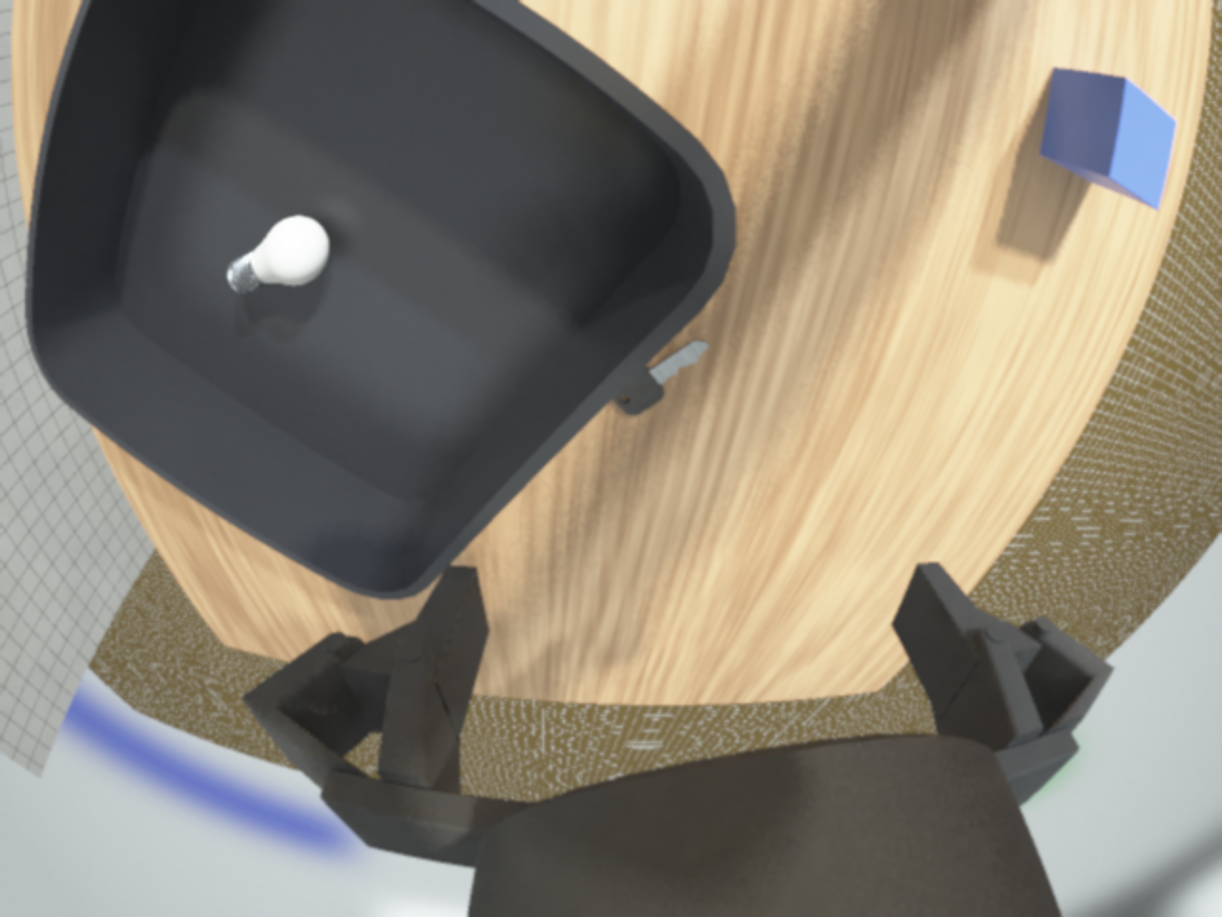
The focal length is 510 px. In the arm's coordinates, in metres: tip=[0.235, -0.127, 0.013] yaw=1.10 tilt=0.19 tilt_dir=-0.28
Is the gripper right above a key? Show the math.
Key: at (655, 377)
Where the gripper would land: (662, 367)
Error right in the picture ≈ -0.003 m
Error up in the picture ≈ -0.004 m
Picture right, in the arm's axes = (cos(yaw), sin(yaw)) = (cos(1.10), sin(1.10)) = (0.454, 0.891)
Picture up, in the arm's axes = (-sin(yaw), cos(yaw)) = (-0.891, 0.454)
Move = error right · picture right + error up · picture up = -0.003 · (0.454, 0.891) + (-0.004) · (-0.891, 0.454) = (0.002, -0.004) m
Target = tip + move = (0.235, -0.127) + (0.002, -0.004) = (0.237, -0.131) m
Length of the move = √(0.002² + (-0.004)²) = 0.004 m
Lined up (within 0.02 m)? 0.004 < 0.02, so yes
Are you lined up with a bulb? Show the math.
Bulb: at (283, 256)
Where the gripper would land: (662, 367)
Error right in the picture ≈ -0.125 m
Error up in the picture ≈ 0.061 m
Picture right, in the arm's axes = (cos(yaw), sin(yaw)) = (cos(1.10), sin(1.10)) = (0.454, 0.891)
Picture up, in the arm's axes = (-sin(yaw), cos(yaw)) = (-0.891, 0.454)
Move = error right · picture right + error up · picture up = -0.125 · (0.454, 0.891) + 0.061 · (-0.891, 0.454) = (-0.111, -0.084) m
Target = tip + move = (0.235, -0.127) + (-0.111, -0.084) = (0.124, -0.211) m
Length of the move = √((-0.111)² + (-0.084)²) = 0.139 m
Lined up (within 0.02 m)? 0.139 ≥ 0.02, so no
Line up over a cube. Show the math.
Cube: at (1085, 146)
Where the gripper would land: (662, 367)
Error right in the picture ≈ 0.152 m
Error up in the picture ≈ 0.116 m
Picture right, in the arm's axes = (cos(yaw), sin(yaw)) = (cos(1.10), sin(1.10)) = (0.454, 0.891)
Picture up, in the arm's axes = (-sin(yaw), cos(yaw)) = (-0.891, 0.454)
Move = error right · picture right + error up · picture up = 0.152 · (0.454, 0.891) + 0.116 · (-0.891, 0.454) = (-0.034, 0.188) m
Target = tip + move = (0.235, -0.127) + (-0.034, 0.188) = (0.201, 0.061) m
Length of the move = √((-0.034)² + 0.188²) = 0.191 m
Already lined up (within 0.02 m)? 0.191 ≥ 0.02, so no
